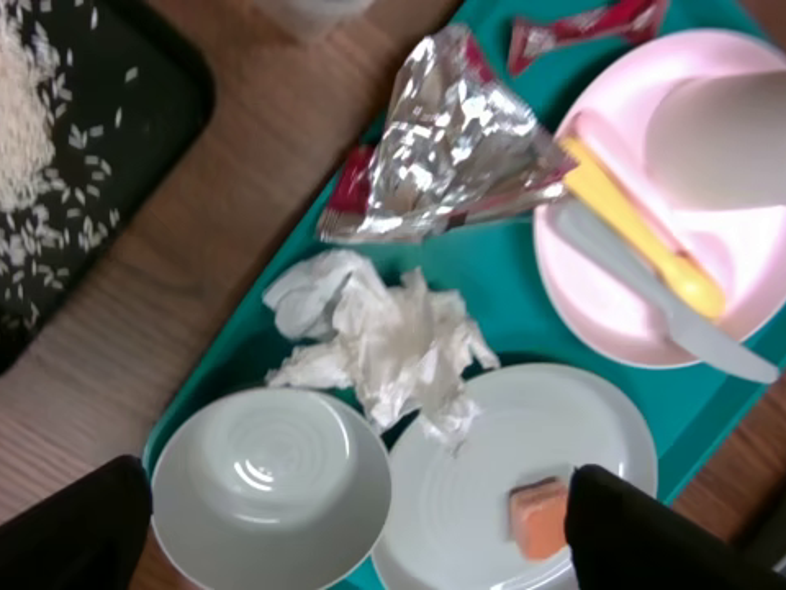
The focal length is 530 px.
left or right from the gripper to the napkin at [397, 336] ... Right.
fingertips → the plate at [557, 423] ... 0.271 m.
lateral move to align with the foil at [465, 163] ... Right: 0.051 m.
